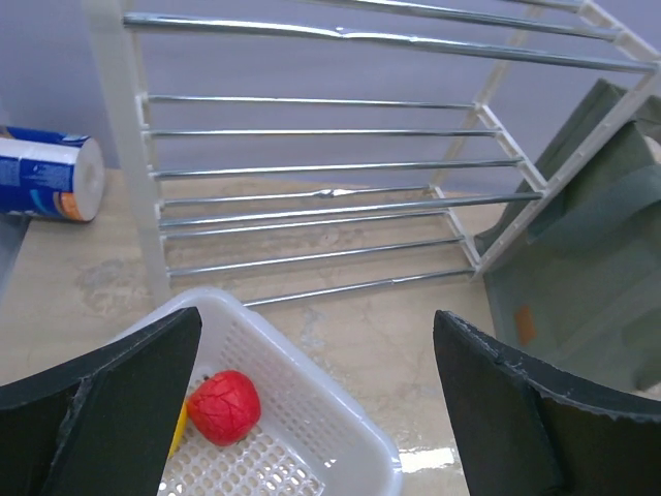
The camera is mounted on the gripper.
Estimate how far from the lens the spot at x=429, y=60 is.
About 53.3 centimetres.
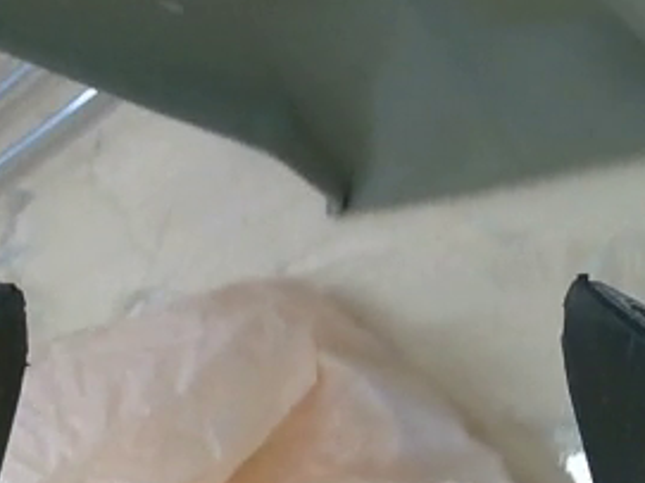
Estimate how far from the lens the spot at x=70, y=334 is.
About 55.9 centimetres.
